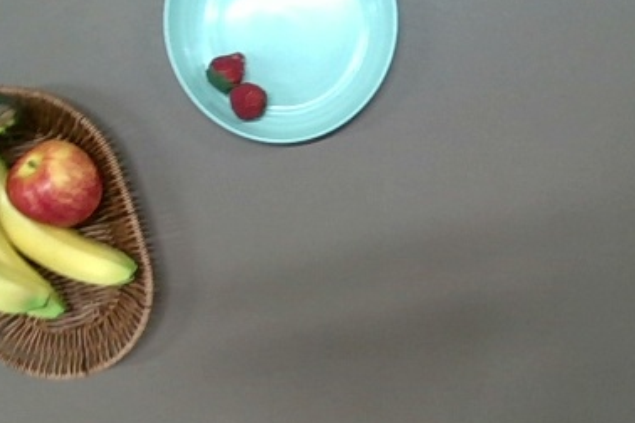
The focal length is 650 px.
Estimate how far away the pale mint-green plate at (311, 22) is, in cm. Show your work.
Physical size: about 19.6 cm
Opposite edges: (165, 21), (397, 21)
Size in pixels = 397 - 165 = 232 px
Depth = focal length * physical size / size in pixels = 650 * 19.6 / 232 = 54.9 cm
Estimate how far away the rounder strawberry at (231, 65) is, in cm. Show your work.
Physical size: about 3.7 cm
Opposite edges: (211, 83), (243, 56)
Size in pixels = sqrt((243 - 211)^2 + (83 - 56)^2) = 42 px
Depth = focal length * physical size / size in pixels = 650 * 3.7 / 42 = 57.3 cm
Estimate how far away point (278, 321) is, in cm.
63.5
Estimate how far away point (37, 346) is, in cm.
63.3
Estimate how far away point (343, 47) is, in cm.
56.6
